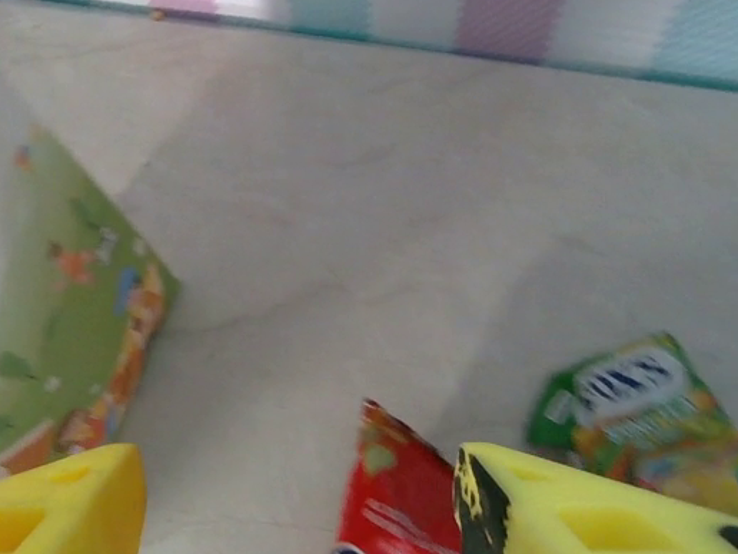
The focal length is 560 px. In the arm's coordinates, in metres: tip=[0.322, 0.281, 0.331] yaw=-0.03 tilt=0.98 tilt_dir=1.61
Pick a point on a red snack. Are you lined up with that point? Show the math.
Red snack: at (396, 553)
Spot straight below the gripper: (347, 550)
Gap right in the picture ≈ 0.026 m
Gap up in the picture ≈ -0.002 m
Picture right, in the arm's axes = (cos(yaw), sin(yaw)) = (cos(-0.03), sin(-0.03)) = (1.000, -0.030)
Picture up, in the arm's axes = (-sin(yaw), cos(yaw)) = (0.030, 1.000)
Move = gap right * picture right + gap up * picture up = 0.026 * (1.000, -0.030) + (-0.002) * (0.030, 1.000) = (0.026, -0.003) m
Target = tip + move = (0.322, 0.281) + (0.026, -0.003) = (0.348, 0.278) m
Distance to move = sqrt(0.026^2 + (-0.003)^2) = 0.026 m
Lined up (within 0.02 m)? 0.026 >= 0.02, so no
